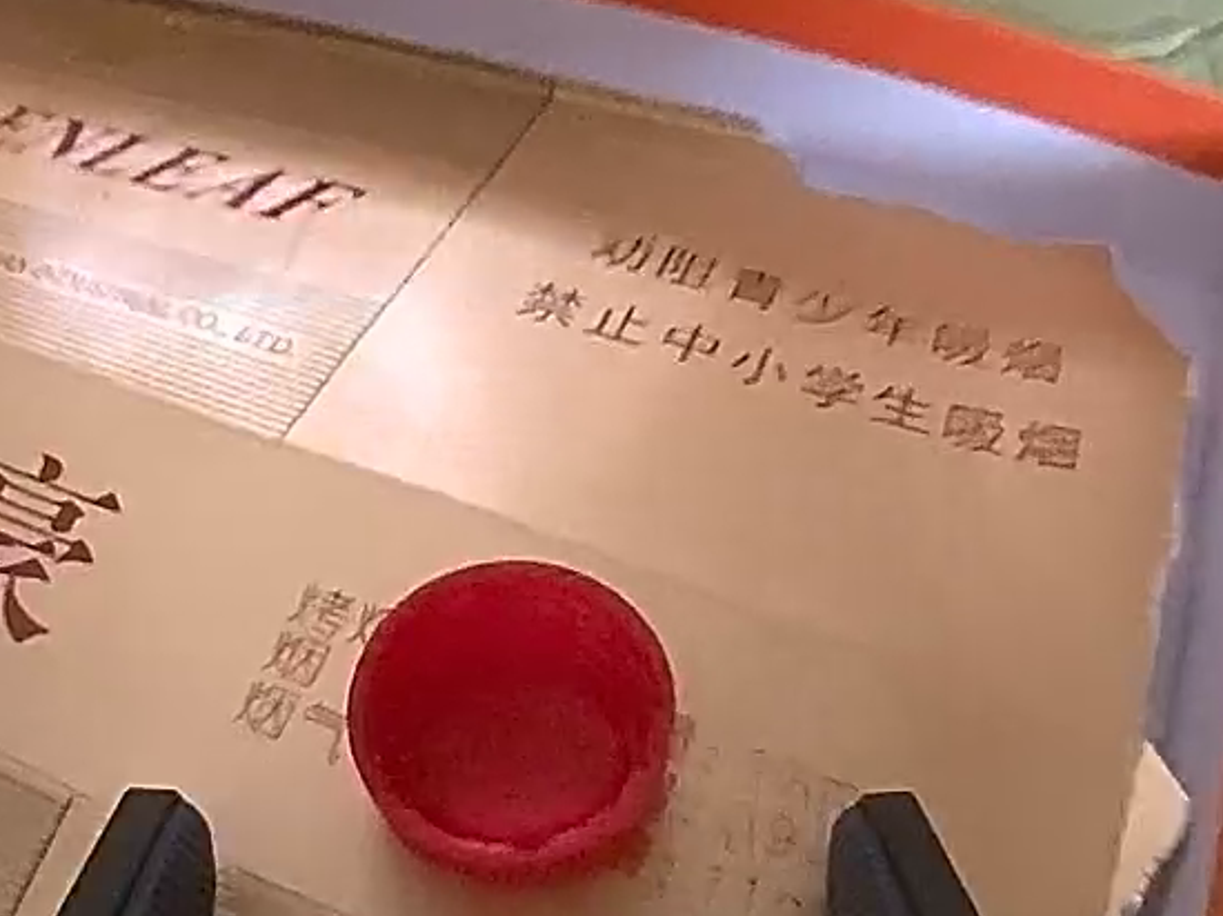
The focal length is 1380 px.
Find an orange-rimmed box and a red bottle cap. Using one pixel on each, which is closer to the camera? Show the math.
Orange-rimmed box: at (895, 101), depth ≈ 18.9 cm
Red bottle cap: at (512, 703), depth ≈ 13.9 cm
Compare the depths: 13.9 < 18.9
Answer: red bottle cap
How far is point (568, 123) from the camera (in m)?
0.206
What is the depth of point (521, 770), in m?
0.135
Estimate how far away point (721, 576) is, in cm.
15.3
